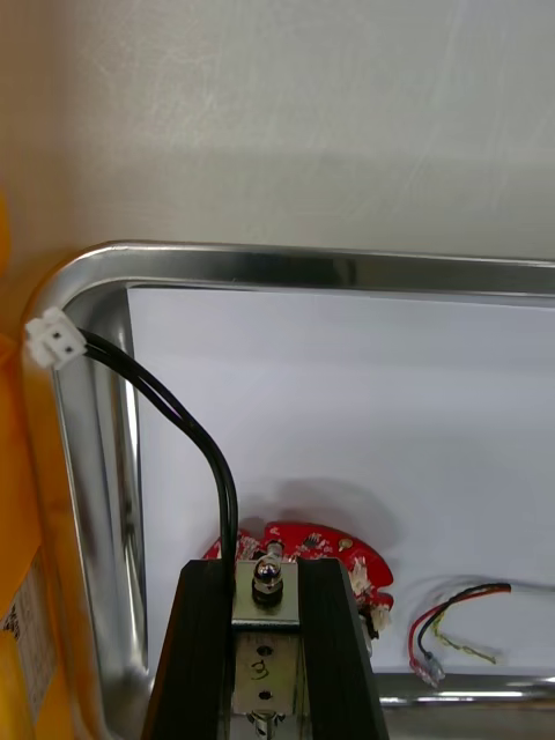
[request] Tell me the distance from the viewpoint to the metal tray @ x=290, y=264. Give it in cm.
[reply] 13.3
[request] depth of the surface at x=280, y=538
Give it in cm.
[reply] 19.1
[request] how far the surface at x=426, y=377 from the surface at x=442, y=286
Give it in cm.
[reply] 5.3
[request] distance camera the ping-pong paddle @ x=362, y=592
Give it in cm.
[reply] Not found
